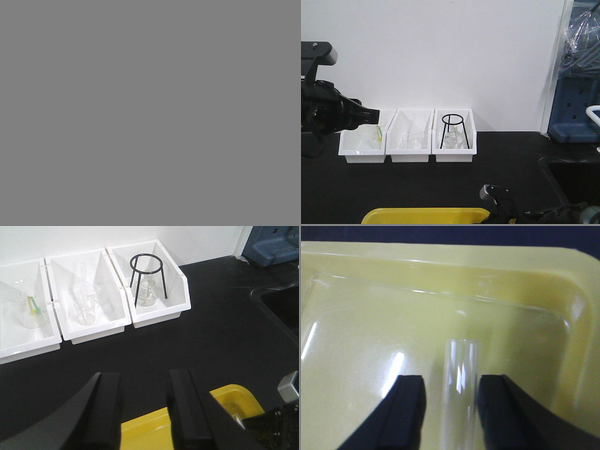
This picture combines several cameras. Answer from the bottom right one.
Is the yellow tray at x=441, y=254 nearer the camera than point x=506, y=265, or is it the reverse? Point x=506, y=265
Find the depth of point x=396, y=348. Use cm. 19.3 cm
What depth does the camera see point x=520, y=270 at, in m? 0.122 m
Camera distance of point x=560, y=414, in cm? 11.4 cm
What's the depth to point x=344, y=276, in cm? 25.6 cm
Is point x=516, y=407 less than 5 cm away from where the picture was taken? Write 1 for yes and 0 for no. 0
